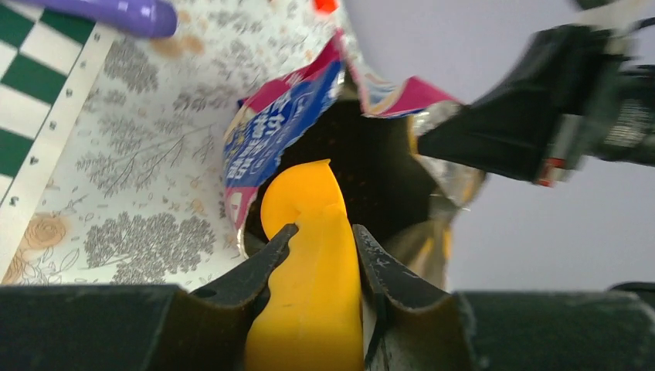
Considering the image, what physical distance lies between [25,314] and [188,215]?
37.4 cm

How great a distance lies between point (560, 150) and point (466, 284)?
745 mm

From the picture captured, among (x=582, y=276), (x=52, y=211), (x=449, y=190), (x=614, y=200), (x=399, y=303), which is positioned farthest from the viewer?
(x=582, y=276)

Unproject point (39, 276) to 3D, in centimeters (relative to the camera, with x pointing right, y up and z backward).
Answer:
(-23.9, -7.2, -27.1)

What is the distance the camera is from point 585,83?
0.209 m

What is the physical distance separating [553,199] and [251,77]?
0.657 metres

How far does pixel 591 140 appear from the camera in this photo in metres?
0.212

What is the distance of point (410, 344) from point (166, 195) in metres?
0.369

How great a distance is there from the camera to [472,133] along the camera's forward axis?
241 mm

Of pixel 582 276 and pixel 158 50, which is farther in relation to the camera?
pixel 582 276

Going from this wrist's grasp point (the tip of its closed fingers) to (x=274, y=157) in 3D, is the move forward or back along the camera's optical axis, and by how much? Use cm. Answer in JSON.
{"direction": "forward", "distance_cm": 6.8}

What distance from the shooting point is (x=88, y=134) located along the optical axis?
32.0cm

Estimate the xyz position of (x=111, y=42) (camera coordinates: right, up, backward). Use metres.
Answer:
(-0.236, 0.159, -0.356)

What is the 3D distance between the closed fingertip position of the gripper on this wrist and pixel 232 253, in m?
0.298

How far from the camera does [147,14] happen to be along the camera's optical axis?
1.146 feet

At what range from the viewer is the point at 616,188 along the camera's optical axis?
0.637m

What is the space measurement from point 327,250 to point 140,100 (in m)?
0.354

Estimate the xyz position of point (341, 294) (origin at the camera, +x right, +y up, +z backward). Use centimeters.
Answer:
(0.3, -2.6, -8.1)

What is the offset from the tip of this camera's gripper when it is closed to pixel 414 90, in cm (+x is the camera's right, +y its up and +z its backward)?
(6.3, 8.9, -8.7)

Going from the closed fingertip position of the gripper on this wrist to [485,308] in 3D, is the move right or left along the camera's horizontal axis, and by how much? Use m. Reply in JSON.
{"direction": "right", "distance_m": 0.018}

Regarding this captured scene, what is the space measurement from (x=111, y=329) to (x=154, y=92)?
415 millimetres

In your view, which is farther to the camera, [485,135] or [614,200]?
[614,200]

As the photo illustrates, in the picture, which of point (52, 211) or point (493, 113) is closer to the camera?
point (493, 113)

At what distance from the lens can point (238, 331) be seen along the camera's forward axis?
56 mm

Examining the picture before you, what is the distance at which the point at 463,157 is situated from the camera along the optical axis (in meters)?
0.248

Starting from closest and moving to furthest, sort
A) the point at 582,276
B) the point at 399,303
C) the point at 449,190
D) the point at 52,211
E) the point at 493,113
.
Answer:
the point at 399,303 → the point at 493,113 → the point at 449,190 → the point at 52,211 → the point at 582,276

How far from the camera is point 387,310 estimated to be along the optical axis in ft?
0.210
